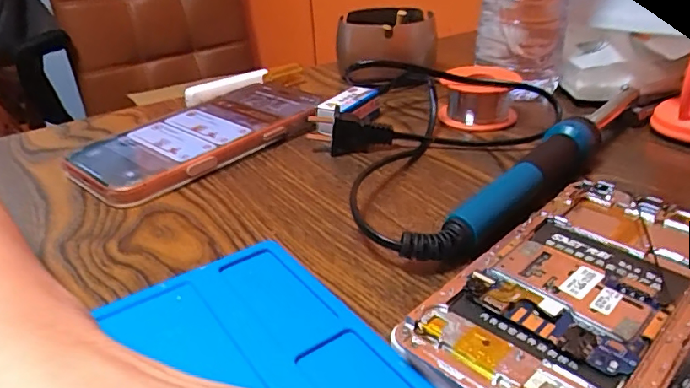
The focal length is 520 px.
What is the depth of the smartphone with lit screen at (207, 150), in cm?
33.8
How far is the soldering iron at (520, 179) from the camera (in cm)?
27.3
